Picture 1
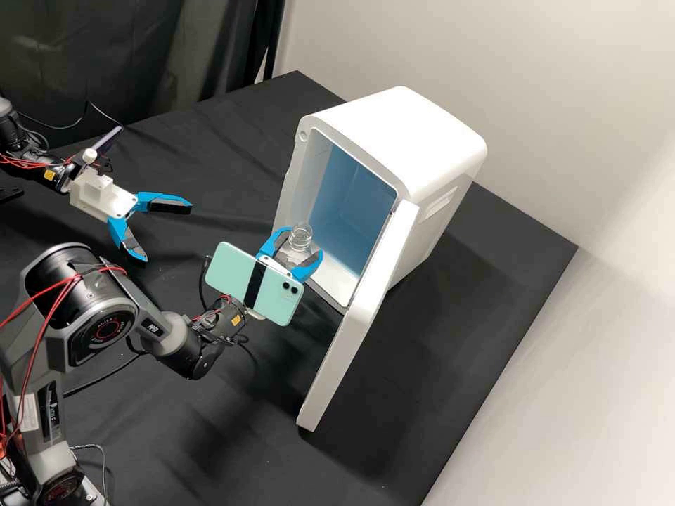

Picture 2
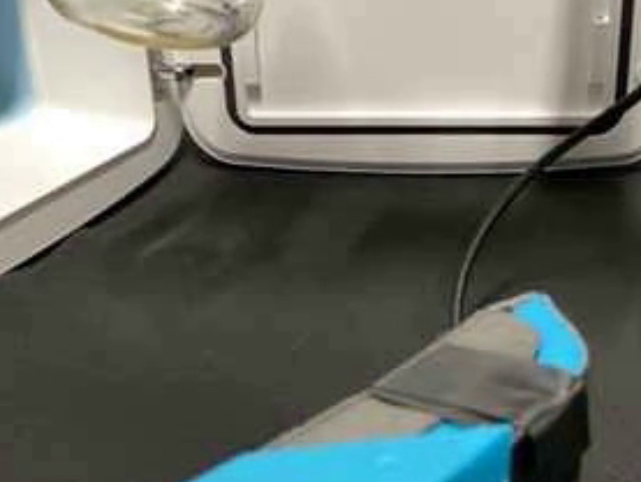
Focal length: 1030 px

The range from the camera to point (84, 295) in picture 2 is 18.2 inches.
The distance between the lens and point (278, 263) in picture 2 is 18.7 inches.
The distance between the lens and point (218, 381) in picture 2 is 15.5 inches.
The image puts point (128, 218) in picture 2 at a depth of 20.9 inches.
